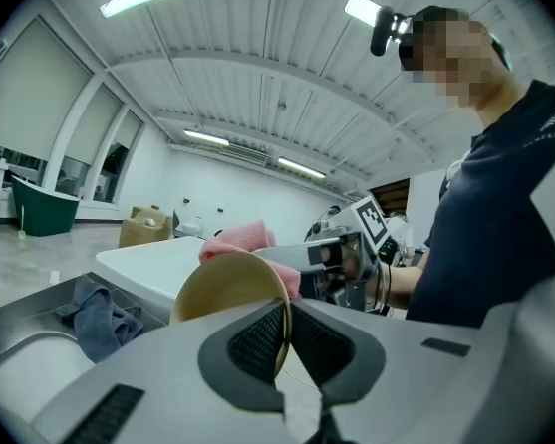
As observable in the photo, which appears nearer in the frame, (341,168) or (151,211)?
(151,211)

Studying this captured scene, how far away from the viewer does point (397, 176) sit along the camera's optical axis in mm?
2507

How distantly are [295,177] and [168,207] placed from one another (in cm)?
407.9

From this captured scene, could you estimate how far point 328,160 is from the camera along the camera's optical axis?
3.288 meters

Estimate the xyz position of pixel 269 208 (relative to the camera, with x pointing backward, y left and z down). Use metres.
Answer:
(-4.668, 0.249, -0.422)

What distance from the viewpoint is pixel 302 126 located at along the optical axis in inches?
101.26

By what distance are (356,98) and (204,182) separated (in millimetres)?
4367

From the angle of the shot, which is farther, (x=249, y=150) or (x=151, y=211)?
(x=249, y=150)

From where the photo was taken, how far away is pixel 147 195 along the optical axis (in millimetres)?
3605

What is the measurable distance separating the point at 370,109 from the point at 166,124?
4638 mm

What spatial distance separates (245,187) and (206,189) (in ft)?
3.983

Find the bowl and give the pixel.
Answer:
(230, 289)

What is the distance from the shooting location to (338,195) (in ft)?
15.386

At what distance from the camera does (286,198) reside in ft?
15.569

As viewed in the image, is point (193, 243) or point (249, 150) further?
point (249, 150)

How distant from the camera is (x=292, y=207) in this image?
4.770 m

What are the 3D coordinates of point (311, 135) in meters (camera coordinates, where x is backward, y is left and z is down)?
(-2.773, -0.677, -1.751)

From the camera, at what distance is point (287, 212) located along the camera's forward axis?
15.565ft
